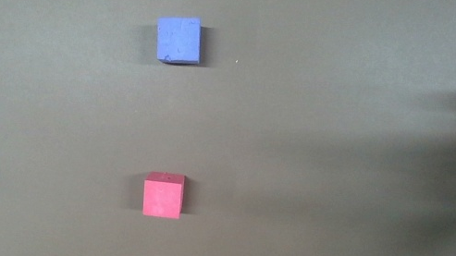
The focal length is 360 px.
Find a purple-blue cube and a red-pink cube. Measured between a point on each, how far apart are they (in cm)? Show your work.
Purple-blue cube: pixel (178, 40), depth ≈ 51.7 cm
Red-pink cube: pixel (163, 195), depth ≈ 57.0 cm
Gap in the image plane ≈ 22.9 cm
Depth gap = 57.0 - 51.7 = 5.3 cm
Straight-line distance = √(gap in the image plane² + depth gap²) = √(22.9² + 5.3²) = 23.5 cm
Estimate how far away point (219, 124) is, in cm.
59.6
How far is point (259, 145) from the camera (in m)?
0.599
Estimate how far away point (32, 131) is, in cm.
62.0
